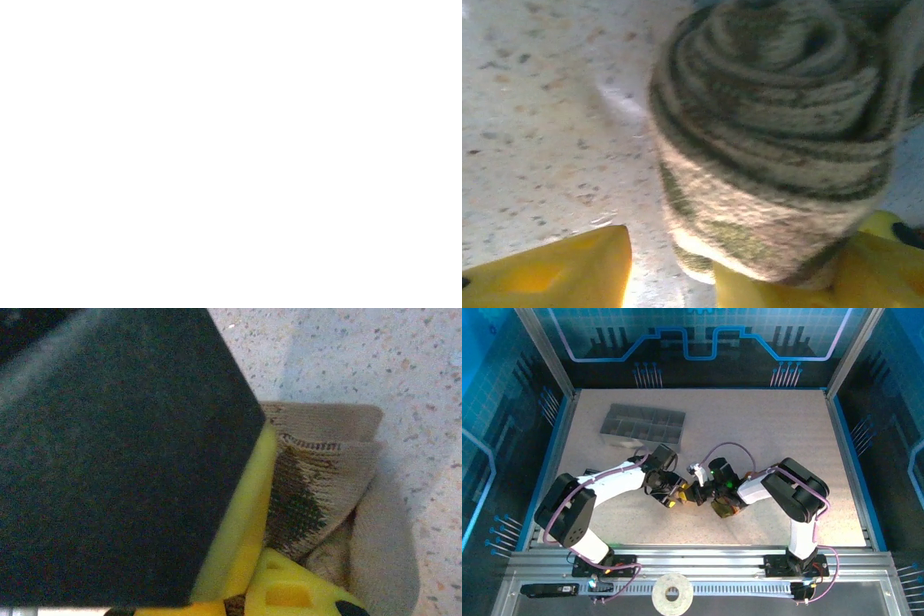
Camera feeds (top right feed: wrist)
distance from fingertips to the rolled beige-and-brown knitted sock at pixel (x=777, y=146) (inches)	1.8
